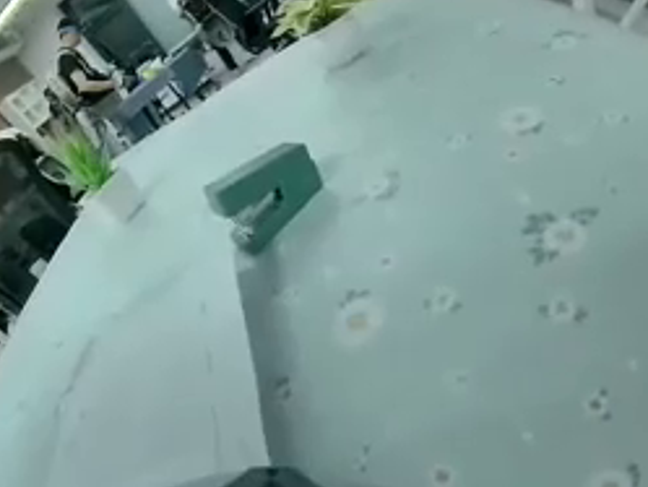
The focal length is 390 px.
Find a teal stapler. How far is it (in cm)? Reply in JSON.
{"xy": [266, 188], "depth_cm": 21.4}
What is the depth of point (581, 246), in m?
0.11
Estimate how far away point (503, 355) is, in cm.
10.7
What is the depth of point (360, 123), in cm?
25.6
